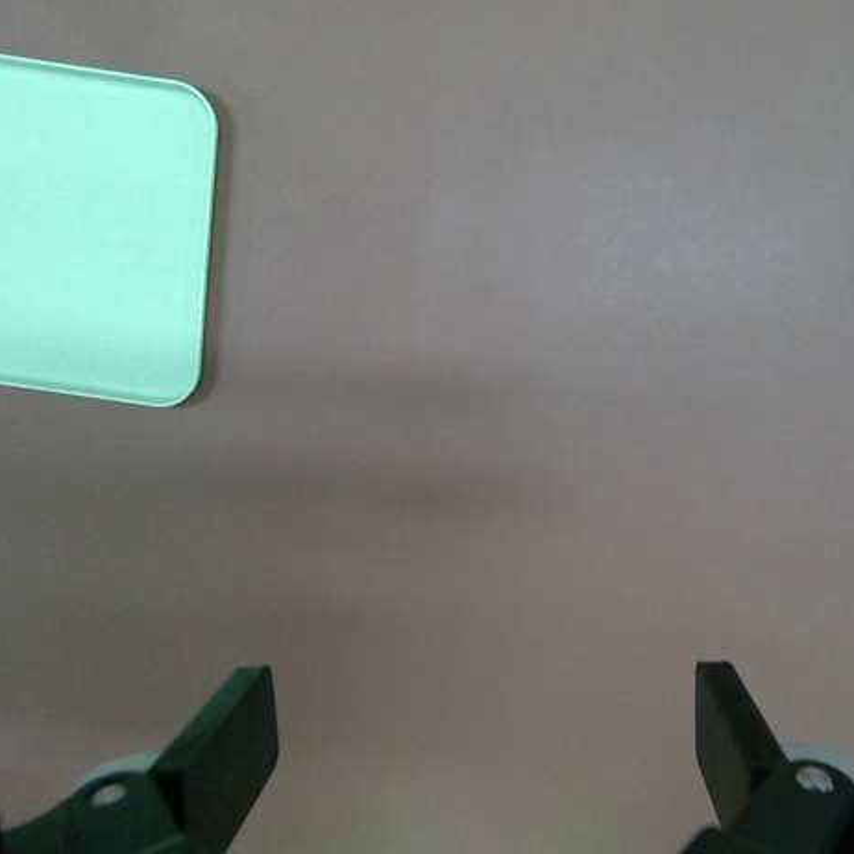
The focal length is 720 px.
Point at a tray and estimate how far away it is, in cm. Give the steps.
Position in the image: (74, 170)
Endpoints: (56, 391), (79, 67)
Size in pixels = sqrt((79 - 56)^2 + (391 - 67)^2) = 325 px
Physical size: about 26.7 cm
Distance from the camera = focal length * physical size / size in pixels = 720 * 26.7 / 325 = 59.2 cm
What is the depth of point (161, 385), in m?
0.61
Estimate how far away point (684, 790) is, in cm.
66.0
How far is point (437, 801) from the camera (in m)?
0.67
